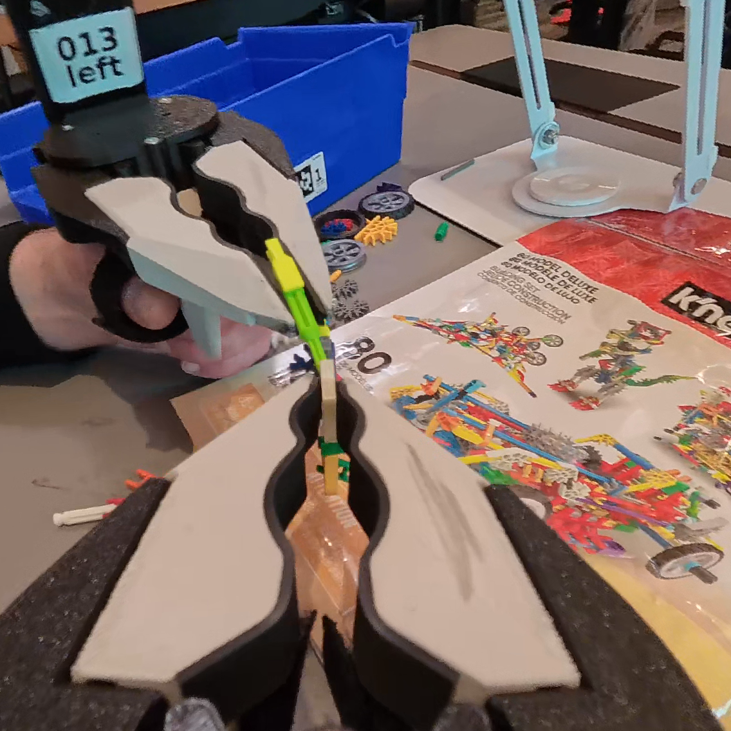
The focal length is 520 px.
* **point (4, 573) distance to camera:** 0.21 meters
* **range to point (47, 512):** 0.23 meters
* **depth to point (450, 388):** 0.27 meters
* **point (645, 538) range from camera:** 0.19 meters
